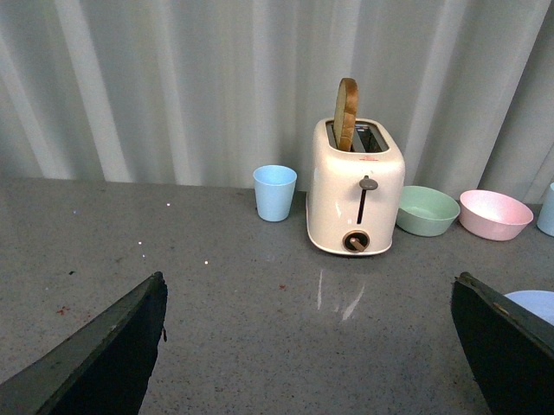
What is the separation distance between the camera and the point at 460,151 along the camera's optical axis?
26.20 inches

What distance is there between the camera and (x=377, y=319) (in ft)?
1.465

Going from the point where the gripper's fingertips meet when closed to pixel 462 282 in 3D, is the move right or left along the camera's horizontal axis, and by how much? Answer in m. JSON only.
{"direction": "right", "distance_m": 0.042}

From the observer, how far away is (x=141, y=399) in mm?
87

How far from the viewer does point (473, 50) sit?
59.0 centimetres

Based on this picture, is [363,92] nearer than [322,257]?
No

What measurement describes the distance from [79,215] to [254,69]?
1.349ft

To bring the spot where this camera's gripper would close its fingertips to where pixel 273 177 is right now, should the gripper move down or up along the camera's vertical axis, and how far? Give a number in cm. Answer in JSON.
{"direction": "up", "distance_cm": 8.8}

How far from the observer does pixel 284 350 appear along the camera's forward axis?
15.81 inches

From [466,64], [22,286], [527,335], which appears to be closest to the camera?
[527,335]

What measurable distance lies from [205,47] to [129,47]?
138mm

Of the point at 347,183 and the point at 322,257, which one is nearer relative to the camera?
the point at 347,183

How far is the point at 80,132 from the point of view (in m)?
0.713

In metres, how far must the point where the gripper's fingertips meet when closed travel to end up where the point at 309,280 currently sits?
0.411

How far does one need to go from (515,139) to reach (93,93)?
2.619 ft

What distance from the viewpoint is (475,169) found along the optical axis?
67.3 centimetres

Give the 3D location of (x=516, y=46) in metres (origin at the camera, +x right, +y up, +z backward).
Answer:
(0.381, 0.265, -0.545)

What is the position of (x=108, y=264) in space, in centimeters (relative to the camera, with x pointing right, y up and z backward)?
(-25.3, -7.9, -51.7)

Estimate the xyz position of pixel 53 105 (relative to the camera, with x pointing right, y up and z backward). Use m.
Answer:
(-0.439, 0.212, -0.672)

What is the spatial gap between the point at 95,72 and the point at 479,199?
75.8 cm

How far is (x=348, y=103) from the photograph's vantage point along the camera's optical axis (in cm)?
50.7

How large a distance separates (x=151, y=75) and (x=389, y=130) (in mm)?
463

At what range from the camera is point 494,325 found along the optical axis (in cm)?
8.1

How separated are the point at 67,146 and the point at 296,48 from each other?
512 millimetres

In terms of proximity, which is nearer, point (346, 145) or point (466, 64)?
point (346, 145)

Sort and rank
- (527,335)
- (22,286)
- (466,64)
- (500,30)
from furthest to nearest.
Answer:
(466,64), (500,30), (22,286), (527,335)

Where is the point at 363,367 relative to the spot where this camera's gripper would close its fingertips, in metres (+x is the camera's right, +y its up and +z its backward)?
(0.089, -0.153, -0.284)
